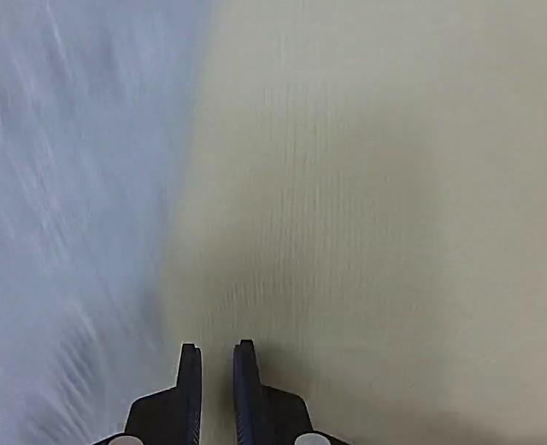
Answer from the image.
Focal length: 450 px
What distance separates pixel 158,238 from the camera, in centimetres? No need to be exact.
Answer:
26 centimetres
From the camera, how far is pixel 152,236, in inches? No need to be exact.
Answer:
11 inches
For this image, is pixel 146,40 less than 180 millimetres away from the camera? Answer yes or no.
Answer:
no
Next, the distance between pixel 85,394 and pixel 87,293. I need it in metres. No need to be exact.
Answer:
0.07 metres
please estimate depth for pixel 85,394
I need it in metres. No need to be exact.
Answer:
0.25 metres
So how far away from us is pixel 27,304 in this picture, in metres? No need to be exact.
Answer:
0.29 metres
